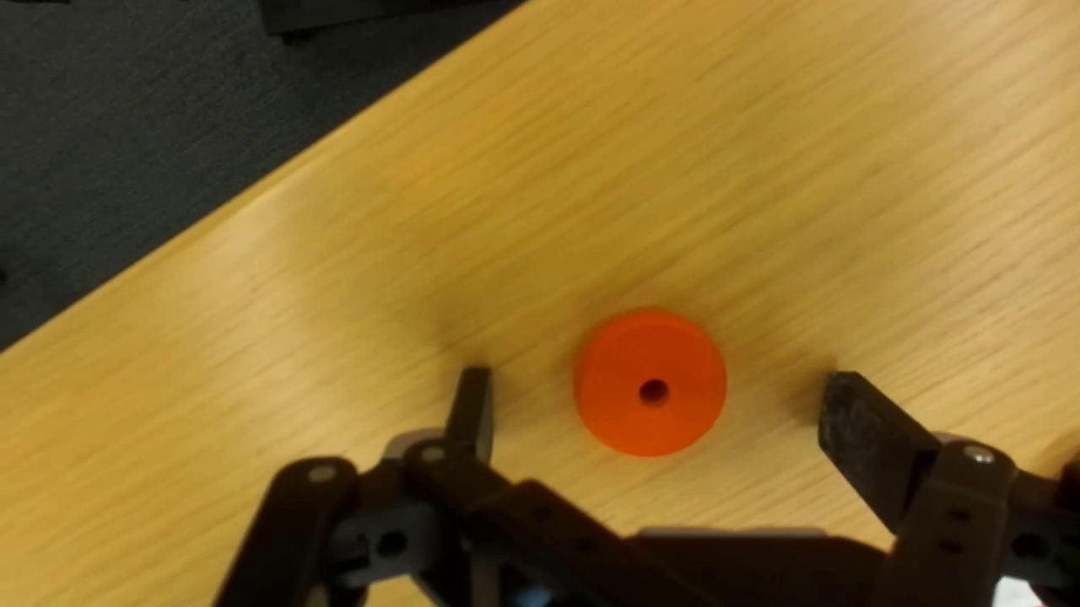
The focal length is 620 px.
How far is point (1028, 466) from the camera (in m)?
0.17
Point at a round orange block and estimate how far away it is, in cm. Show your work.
Position in the image: (650, 373)
Opposite edges: (575, 383), (726, 383)
Span in the image = 726 − 575 = 151 px
Physical span ≈ 3.7 cm
Distance from the camera = focal length × physical span ÷ span in the image = 620 × 3.7 ÷ 151 = 15.2 cm
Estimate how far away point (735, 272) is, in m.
0.15
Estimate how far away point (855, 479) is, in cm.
14.4
